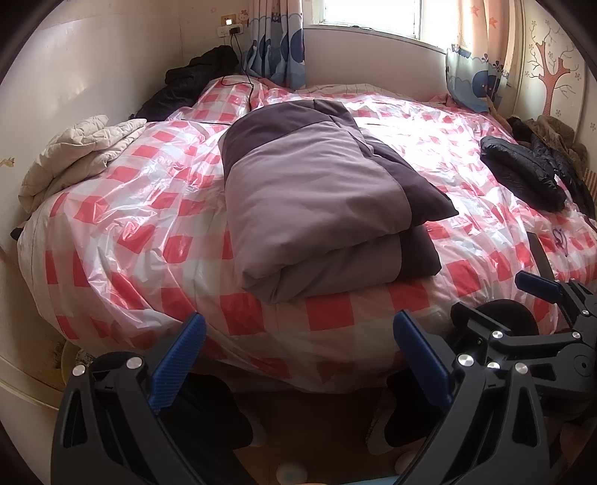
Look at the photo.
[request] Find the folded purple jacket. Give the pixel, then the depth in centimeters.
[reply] (321, 209), 21 cm
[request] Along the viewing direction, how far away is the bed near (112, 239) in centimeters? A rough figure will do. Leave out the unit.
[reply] 27
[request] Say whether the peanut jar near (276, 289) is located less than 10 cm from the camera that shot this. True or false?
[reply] peanut jar not visible
